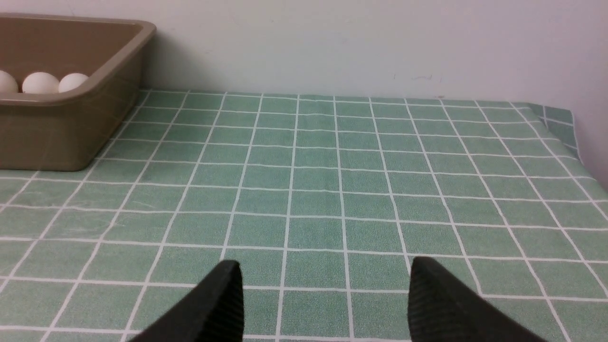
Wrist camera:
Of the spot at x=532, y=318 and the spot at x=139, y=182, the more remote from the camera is the spot at x=139, y=182.
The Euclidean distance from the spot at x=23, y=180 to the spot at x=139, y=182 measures 11 centimetres.
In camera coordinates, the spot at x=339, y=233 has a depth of 37 centimetres.
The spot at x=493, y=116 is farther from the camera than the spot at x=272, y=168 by 13 centimetres.
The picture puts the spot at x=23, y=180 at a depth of 40 centimetres.
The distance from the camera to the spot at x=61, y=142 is 39 centimetres.
